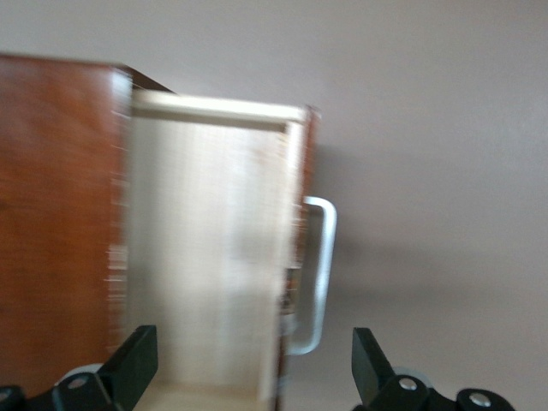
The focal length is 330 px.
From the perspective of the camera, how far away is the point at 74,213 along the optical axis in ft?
0.87

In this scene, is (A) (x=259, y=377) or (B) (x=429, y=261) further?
(B) (x=429, y=261)

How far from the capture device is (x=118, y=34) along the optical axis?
1.444ft

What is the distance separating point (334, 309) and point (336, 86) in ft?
1.05

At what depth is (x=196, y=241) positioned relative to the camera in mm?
354

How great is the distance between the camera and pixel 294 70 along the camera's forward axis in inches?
17.45

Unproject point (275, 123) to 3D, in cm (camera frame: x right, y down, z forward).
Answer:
(-0.1, -8.4, 32.5)

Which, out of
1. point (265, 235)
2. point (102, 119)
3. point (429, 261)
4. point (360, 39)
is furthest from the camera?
point (429, 261)

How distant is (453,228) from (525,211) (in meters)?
0.10

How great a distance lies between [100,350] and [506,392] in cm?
57.2

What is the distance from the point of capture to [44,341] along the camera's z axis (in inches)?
11.20

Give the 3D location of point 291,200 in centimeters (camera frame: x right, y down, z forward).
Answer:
(1.4, -0.8, 31.1)

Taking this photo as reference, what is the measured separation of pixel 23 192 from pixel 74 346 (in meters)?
0.14

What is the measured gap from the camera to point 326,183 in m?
0.47

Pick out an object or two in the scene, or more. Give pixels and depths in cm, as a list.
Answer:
- glossy dark mahogany box (56, 223): 26.8 cm

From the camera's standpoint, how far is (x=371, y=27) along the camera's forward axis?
0.43 metres

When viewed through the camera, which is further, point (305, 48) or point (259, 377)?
point (305, 48)

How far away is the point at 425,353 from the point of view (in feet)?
1.64
